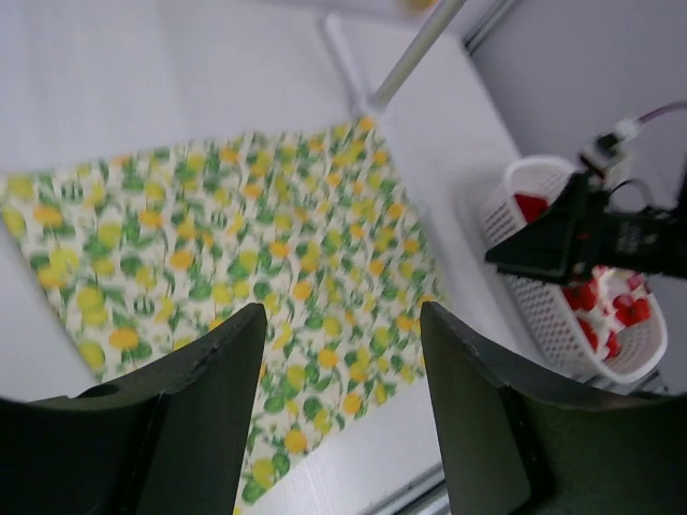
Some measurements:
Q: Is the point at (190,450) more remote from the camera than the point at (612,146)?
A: no
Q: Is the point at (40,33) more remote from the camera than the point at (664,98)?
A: no
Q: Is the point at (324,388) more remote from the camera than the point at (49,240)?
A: yes
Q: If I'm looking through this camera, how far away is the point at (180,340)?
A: Roughly 392 mm from the viewpoint.
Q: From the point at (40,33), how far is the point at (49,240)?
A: It comes to 262 mm.
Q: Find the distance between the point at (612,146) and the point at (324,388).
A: Best guess: 382 mm.
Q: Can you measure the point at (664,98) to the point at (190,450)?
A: They're about 880 mm apart.
